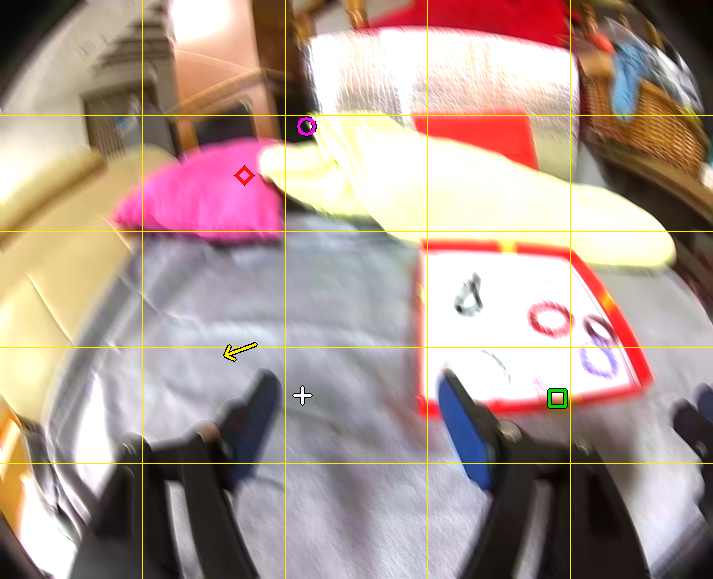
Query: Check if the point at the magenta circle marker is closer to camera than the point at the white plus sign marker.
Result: No
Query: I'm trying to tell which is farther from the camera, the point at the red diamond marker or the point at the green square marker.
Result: It's the point at the red diamond marker.
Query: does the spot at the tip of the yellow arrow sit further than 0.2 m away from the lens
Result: Yes
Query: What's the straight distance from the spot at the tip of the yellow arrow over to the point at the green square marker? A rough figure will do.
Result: Estimated: 0.35 m.
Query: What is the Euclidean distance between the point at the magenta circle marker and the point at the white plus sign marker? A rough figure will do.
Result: That's roughly 1.01 m.
